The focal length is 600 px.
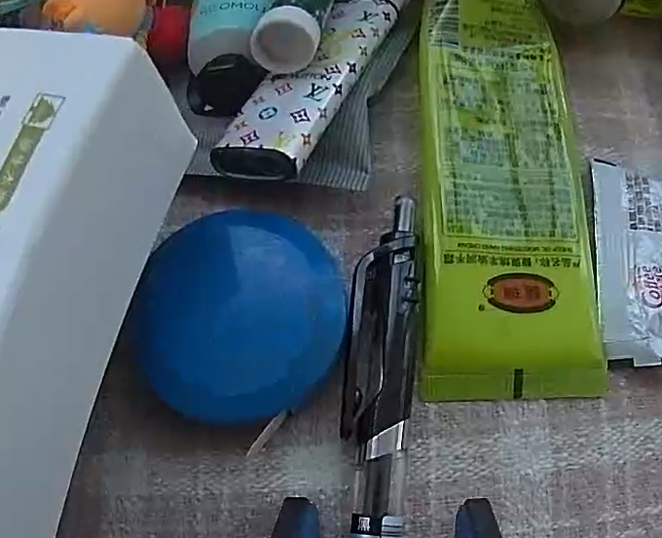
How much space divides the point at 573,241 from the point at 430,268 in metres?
0.036

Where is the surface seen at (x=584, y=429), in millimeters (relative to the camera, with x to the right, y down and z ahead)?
(59, 36, 127)

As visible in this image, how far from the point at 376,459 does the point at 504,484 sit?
31 millimetres

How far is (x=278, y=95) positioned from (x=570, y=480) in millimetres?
111

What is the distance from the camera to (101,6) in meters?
0.143

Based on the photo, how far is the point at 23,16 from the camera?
0.158 m

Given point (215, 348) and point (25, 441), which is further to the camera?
point (215, 348)

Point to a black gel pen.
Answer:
[370,479]

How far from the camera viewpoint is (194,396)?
4.71 inches

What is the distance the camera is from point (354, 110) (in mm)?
145

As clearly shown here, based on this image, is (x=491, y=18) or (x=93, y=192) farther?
(x=491, y=18)

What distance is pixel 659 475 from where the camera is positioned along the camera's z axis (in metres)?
0.121

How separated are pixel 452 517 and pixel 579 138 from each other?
0.362ft

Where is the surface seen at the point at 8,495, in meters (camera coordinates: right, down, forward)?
(-0.053, 0.034, 0.081)

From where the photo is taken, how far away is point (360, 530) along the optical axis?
0.368 feet

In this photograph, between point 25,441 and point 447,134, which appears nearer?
point 25,441

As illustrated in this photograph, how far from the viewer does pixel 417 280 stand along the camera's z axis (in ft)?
0.446

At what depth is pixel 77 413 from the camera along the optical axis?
0.097 metres
